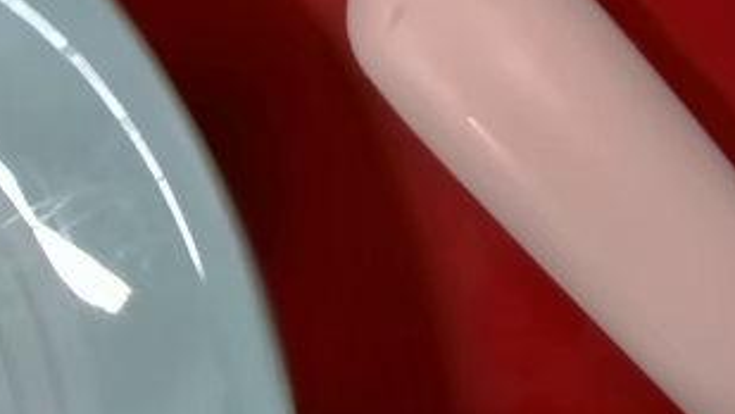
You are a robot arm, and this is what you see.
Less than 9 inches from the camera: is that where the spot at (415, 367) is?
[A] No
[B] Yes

B

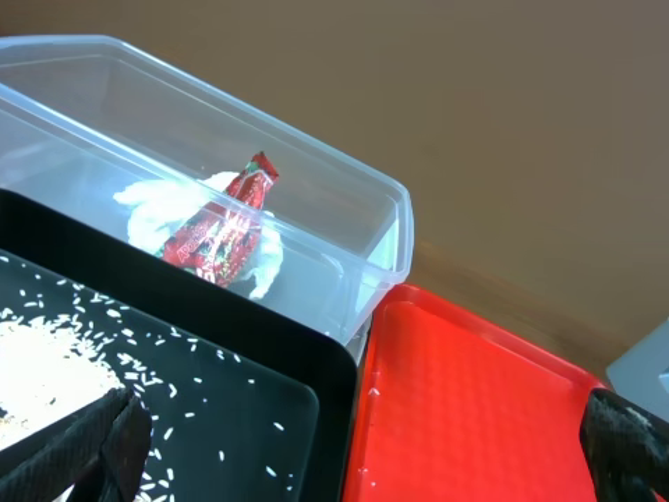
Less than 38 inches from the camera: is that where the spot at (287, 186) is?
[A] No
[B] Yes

B

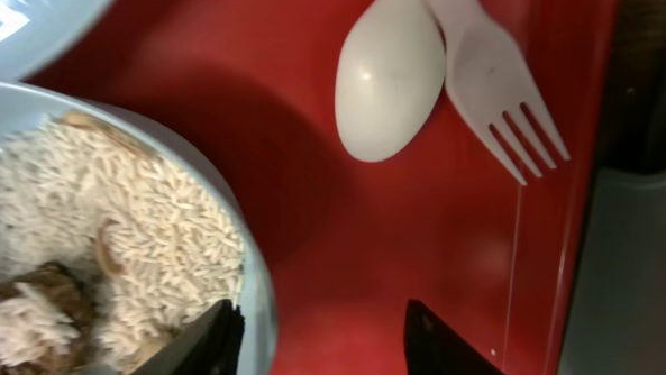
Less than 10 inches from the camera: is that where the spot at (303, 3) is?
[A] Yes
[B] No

A

